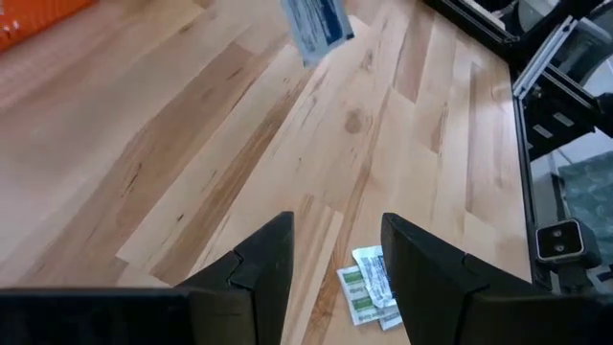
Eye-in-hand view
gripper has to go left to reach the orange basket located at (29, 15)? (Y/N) Y
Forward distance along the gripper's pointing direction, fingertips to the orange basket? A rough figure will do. 6 inches
